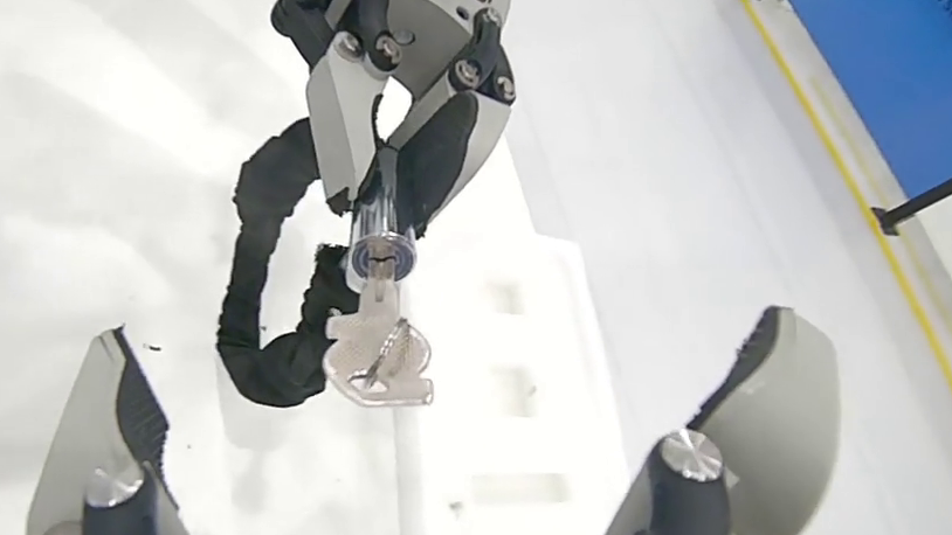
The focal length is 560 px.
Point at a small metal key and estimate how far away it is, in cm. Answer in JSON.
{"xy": [376, 356], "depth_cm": 14.5}
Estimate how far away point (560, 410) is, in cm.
50.6
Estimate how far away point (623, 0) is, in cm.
218.5
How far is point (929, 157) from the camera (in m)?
2.18
